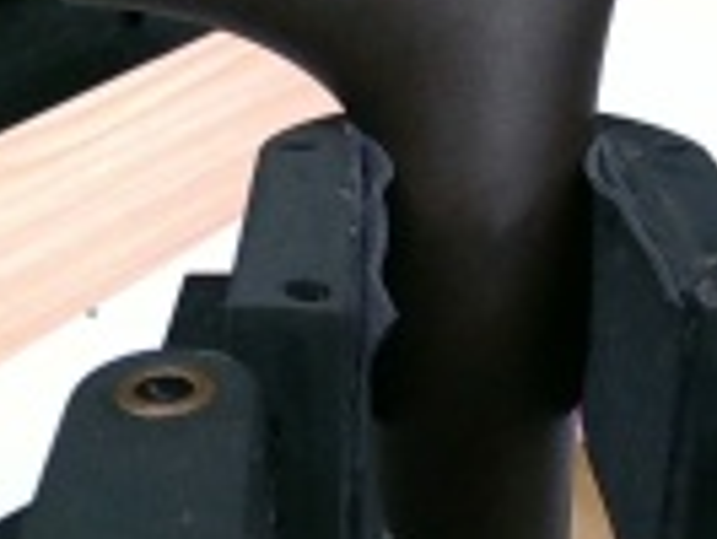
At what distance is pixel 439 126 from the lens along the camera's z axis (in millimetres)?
98

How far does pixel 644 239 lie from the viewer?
88 mm

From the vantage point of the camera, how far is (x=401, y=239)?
10.1cm

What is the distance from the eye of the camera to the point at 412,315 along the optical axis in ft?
0.334

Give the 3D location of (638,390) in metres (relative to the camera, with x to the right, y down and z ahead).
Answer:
(0.021, 0.009, 0.089)

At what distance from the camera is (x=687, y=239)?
8.8cm

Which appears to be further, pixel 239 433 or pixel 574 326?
pixel 574 326

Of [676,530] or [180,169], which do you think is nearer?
[676,530]

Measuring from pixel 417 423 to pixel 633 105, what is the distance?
263 millimetres

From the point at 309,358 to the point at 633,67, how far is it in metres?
0.304

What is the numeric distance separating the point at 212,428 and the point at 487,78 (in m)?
0.041

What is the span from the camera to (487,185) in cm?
9.9

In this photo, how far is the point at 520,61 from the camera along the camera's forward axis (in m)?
0.097

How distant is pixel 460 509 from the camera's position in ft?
0.343

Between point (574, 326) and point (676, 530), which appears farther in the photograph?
point (574, 326)

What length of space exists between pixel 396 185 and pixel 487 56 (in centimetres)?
1.4

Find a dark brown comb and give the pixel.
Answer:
(477, 56)

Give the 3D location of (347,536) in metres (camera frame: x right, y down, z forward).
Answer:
(-0.001, 0.019, 0.084)
